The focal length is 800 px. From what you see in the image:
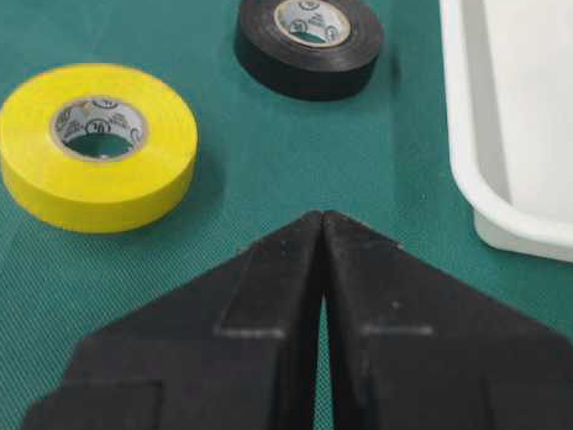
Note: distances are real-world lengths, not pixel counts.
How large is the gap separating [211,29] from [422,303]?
1.039 ft

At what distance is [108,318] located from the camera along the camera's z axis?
0.278 metres

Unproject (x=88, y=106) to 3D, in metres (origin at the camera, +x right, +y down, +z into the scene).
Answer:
(-0.077, -0.042, 0.316)

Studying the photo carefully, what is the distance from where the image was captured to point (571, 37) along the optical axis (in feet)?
1.472

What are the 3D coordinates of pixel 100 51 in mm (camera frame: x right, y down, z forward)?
(-84, -74, 366)

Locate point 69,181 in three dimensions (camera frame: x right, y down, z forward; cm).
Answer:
(-7.7, -1.2, 28.8)

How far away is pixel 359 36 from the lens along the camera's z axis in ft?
1.241

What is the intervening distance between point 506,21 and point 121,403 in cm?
41.8

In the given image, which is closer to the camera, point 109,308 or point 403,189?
point 109,308

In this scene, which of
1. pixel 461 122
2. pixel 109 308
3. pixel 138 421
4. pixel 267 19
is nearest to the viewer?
pixel 138 421

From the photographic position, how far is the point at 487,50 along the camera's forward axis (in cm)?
42.5

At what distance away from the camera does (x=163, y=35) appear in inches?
15.03

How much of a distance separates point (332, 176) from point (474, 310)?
25.1 cm

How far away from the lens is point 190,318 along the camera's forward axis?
93mm

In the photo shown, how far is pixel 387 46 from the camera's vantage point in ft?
1.346

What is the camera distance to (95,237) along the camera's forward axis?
298 mm

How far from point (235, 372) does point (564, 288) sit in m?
0.275

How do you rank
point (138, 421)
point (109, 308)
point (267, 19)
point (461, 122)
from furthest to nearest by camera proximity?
1. point (267, 19)
2. point (461, 122)
3. point (109, 308)
4. point (138, 421)

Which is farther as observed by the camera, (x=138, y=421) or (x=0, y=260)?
(x=0, y=260)

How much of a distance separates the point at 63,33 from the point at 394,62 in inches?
6.28

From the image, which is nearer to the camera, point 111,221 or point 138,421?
point 138,421

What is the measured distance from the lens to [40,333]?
10.61 inches
